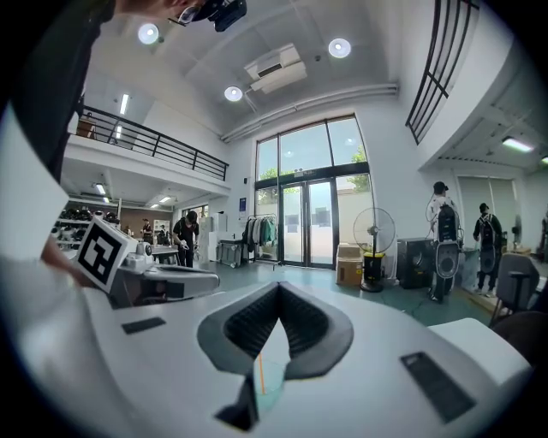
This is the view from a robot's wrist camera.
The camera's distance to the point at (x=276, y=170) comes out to 4.27 meters.
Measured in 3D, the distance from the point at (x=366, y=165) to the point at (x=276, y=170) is 2.74 meters.
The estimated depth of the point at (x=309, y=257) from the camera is 3.49 meters.
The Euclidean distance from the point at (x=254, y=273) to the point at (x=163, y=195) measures 4.92 meters.
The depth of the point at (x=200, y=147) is 3.98 meters.
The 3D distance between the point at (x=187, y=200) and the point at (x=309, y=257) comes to 6.59 meters.
